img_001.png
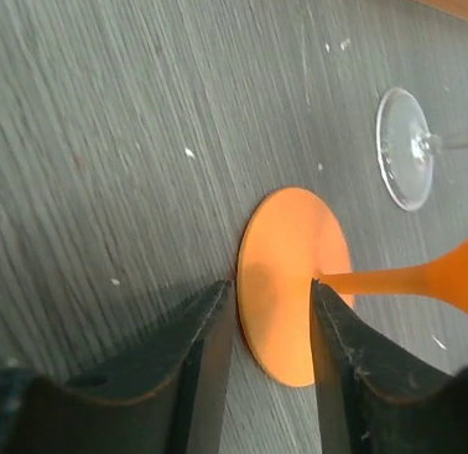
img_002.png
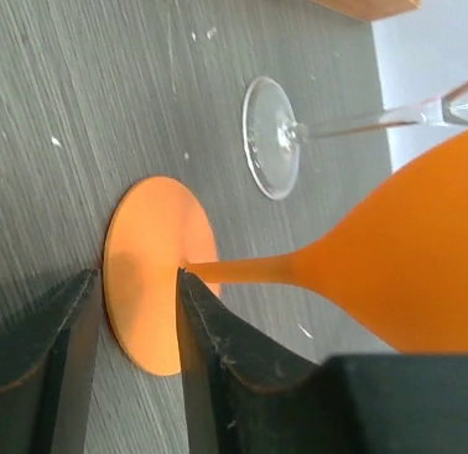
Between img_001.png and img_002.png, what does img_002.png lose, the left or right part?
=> Left.
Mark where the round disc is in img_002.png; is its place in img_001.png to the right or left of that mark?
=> Right.
